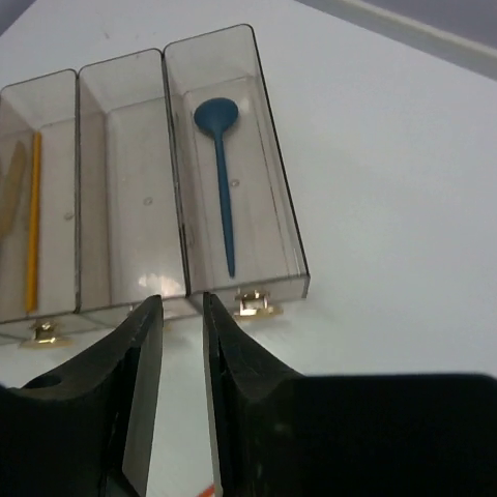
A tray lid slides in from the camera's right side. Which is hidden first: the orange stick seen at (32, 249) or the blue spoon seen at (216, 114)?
the blue spoon
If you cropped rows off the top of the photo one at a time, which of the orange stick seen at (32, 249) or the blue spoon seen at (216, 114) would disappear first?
the blue spoon
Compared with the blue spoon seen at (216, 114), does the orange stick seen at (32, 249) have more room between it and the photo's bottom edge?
no
